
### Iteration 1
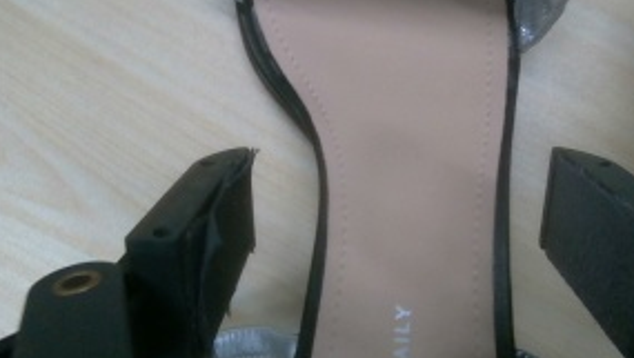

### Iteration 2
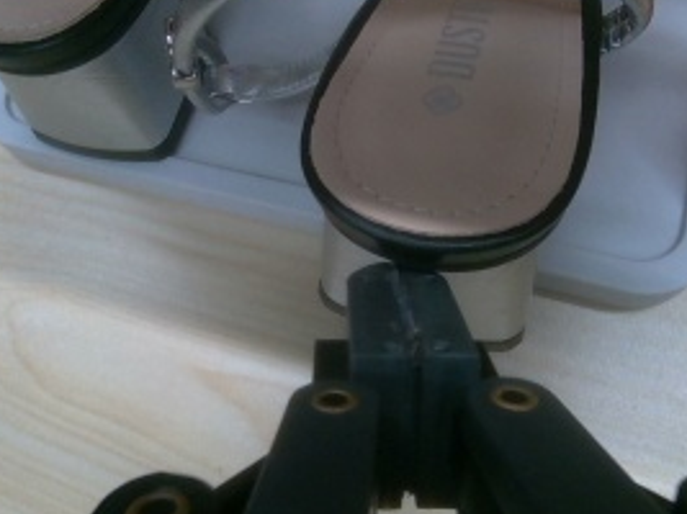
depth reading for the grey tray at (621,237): 0.150 metres.
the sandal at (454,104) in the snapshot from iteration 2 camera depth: 0.094 metres.
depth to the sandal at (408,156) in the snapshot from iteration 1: 0.126 metres.
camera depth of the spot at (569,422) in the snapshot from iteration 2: 0.066 metres.
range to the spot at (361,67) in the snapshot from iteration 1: 0.132 metres.
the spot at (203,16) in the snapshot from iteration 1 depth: 0.159 metres.
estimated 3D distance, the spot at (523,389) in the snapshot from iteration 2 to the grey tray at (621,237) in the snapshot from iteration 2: 0.095 metres.
